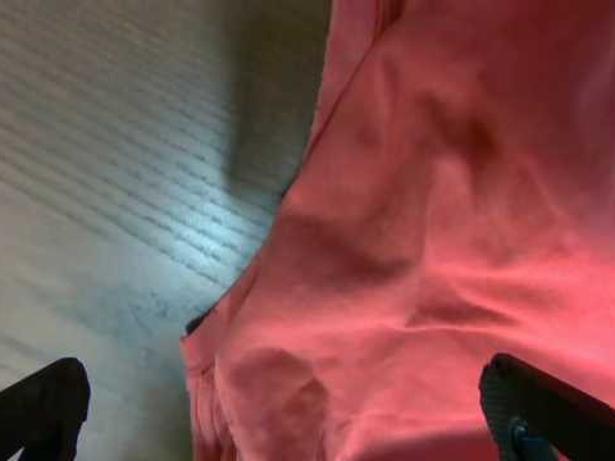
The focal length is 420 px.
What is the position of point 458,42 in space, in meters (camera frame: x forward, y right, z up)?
(0.130, 0.046, 0.058)

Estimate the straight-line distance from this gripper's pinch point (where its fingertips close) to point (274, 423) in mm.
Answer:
76

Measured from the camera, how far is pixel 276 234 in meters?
0.15

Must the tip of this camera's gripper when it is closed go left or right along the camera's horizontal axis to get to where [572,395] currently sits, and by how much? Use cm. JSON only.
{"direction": "right", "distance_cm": 5.3}

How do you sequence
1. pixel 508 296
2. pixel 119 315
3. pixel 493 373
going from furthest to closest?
pixel 119 315 > pixel 508 296 > pixel 493 373

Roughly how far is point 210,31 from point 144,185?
0.06m

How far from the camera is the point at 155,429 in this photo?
201 millimetres

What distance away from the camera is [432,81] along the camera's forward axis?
0.14 meters

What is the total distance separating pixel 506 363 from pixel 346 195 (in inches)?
2.90

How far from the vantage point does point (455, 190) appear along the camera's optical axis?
13.8 cm

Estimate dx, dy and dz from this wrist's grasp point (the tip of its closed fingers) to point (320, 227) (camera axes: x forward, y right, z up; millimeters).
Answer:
(51, 11, 35)

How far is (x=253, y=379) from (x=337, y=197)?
0.07 metres

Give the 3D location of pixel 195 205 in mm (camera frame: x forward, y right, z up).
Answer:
(162, -44, 10)

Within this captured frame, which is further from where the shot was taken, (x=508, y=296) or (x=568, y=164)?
(x=508, y=296)

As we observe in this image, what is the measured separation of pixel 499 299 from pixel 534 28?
0.09 metres

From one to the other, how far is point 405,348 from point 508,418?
0.240 ft

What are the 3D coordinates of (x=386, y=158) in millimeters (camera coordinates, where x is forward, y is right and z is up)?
(142, 26, 24)

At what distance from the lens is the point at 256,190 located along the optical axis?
159 mm

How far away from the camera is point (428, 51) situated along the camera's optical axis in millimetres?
133

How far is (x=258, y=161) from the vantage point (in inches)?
6.12

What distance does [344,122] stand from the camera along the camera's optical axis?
0.470 ft

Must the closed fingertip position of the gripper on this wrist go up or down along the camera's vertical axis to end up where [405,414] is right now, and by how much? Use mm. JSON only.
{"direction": "down", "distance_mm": 40}

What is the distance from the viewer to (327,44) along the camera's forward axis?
0.460 feet

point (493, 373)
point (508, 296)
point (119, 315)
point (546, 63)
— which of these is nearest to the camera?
point (493, 373)

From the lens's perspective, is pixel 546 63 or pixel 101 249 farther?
pixel 101 249

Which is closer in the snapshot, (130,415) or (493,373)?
(493,373)

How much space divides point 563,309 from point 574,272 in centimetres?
1.8
